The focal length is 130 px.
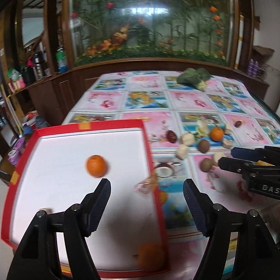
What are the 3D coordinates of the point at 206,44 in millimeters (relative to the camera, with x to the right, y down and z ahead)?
(701, -1055, 1036)

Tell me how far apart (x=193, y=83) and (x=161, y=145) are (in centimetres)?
35.4

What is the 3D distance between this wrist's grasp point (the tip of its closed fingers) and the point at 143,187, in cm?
4.1

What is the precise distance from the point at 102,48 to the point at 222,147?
4.502ft

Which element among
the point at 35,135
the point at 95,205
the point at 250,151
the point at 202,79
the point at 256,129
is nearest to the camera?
the point at 95,205

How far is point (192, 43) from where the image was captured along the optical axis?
41.49 inches

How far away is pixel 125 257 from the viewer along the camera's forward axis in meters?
0.113

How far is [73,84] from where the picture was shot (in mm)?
1254

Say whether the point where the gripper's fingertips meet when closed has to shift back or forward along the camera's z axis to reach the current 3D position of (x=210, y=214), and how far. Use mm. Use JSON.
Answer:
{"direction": "back", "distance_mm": 66}

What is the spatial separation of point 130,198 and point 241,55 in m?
1.893

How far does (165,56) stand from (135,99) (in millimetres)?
1068

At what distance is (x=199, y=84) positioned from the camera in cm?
44.6

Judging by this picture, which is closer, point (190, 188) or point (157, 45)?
point (190, 188)

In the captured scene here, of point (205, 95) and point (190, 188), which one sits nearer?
point (190, 188)

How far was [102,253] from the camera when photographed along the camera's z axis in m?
0.114

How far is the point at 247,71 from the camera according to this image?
1.017 m

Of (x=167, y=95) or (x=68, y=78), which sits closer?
(x=167, y=95)

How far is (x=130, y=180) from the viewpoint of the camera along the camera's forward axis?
0.196 metres

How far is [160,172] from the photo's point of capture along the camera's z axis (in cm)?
21.2

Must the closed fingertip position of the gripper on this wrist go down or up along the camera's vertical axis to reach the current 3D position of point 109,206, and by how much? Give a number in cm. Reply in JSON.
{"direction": "down", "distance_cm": 5.1}

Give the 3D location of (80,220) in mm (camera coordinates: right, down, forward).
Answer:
(-37, 48, 64)

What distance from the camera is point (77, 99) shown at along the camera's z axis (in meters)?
1.394

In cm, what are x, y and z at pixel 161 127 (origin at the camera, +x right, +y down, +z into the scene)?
(4.8, -2.7, 29.5)

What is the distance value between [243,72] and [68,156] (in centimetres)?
186.2

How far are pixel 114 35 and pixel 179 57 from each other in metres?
0.689

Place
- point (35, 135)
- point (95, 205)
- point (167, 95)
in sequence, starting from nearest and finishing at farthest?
1. point (95, 205)
2. point (35, 135)
3. point (167, 95)

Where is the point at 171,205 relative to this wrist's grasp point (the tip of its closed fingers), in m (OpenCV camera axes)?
(0.037, 0.052, 0.039)
